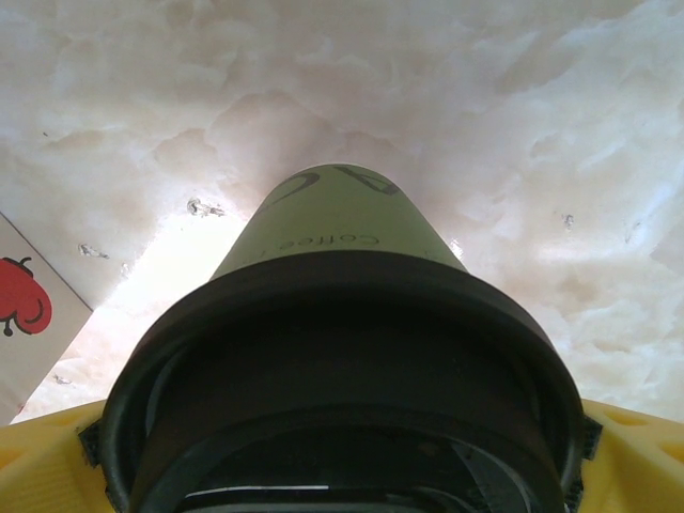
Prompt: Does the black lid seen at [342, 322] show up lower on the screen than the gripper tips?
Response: no

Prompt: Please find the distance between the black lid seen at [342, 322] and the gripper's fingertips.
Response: 0.040 meters

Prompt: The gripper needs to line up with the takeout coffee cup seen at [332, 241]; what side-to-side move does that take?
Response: 0.002 meters left

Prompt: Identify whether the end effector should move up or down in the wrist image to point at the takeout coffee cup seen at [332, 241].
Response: up

